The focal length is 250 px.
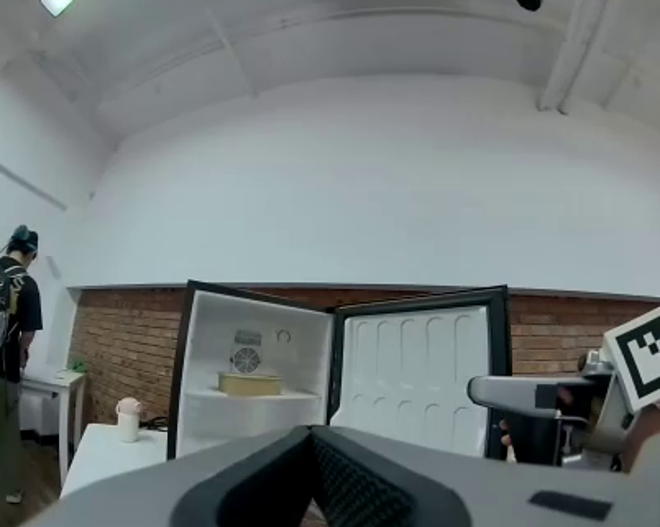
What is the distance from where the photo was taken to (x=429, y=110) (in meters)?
1.39

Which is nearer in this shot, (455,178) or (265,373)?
(265,373)

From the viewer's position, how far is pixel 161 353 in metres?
1.21

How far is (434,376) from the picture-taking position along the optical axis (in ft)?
1.50

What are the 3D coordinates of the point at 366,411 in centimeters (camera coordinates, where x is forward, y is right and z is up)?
(51.6, 9.3, -34.2)

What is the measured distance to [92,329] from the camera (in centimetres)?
137.4

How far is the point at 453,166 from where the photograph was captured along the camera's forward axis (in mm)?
1209

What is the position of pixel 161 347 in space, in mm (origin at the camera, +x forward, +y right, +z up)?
(1220, -1001, -483)

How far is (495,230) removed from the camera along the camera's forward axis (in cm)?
105.5

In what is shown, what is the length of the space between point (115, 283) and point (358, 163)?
1733 millimetres

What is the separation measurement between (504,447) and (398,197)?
3.507 feet

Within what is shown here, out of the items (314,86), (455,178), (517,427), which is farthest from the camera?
(314,86)

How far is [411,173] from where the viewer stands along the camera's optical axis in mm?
1229

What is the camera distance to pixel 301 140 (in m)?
1.44

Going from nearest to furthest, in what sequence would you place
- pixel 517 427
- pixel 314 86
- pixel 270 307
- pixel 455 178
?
1. pixel 517 427
2. pixel 270 307
3. pixel 455 178
4. pixel 314 86

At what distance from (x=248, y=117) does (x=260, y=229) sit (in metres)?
1.00

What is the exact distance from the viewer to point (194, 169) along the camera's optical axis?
5.059 feet

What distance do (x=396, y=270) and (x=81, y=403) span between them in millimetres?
2345

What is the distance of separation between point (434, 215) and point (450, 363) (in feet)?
2.72

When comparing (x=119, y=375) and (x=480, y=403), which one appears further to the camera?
(x=119, y=375)

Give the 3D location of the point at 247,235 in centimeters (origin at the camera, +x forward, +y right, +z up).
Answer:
(125.6, -43.1, 15.3)

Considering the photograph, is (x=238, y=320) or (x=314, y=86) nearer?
(x=238, y=320)

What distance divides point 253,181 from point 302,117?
1.858 ft
